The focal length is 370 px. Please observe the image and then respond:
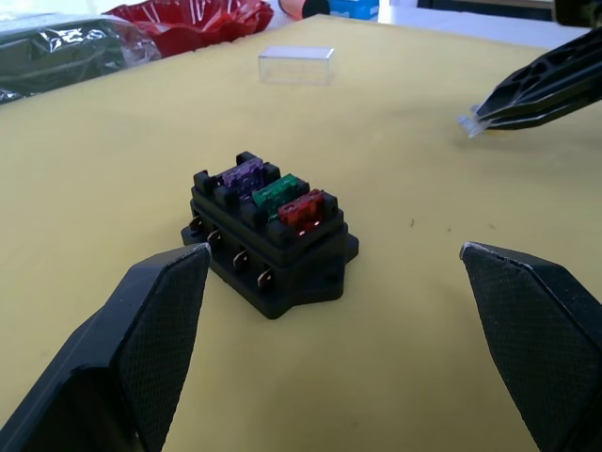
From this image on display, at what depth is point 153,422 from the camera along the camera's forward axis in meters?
0.067

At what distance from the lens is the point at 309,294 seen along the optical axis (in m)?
0.146

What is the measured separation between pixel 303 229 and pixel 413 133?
0.522ft

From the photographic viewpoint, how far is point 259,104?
1.053ft

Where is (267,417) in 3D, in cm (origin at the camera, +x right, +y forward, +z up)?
(-1.1, 10.9, -5.7)

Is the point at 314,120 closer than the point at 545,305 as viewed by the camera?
No

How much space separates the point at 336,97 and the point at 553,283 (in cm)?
28.2

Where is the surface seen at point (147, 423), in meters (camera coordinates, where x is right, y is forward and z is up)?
(-0.027, 0.065, -0.035)

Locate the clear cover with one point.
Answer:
(294, 66)

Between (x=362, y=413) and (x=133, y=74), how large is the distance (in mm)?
425

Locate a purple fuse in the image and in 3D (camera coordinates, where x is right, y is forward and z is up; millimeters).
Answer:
[241, 173], at (-26, 154, 20)

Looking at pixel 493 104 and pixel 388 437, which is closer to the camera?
pixel 388 437

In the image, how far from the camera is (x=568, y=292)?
6.9 centimetres

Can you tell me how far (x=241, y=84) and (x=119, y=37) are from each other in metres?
0.169

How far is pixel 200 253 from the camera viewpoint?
98 millimetres

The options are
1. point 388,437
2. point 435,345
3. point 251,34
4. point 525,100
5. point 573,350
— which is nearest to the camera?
point 573,350

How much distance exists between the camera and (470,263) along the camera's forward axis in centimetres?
10.1

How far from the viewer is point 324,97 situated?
0.327m

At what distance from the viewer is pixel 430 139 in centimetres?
25.3

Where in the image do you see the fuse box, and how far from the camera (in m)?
(274, 232), 0.132 m
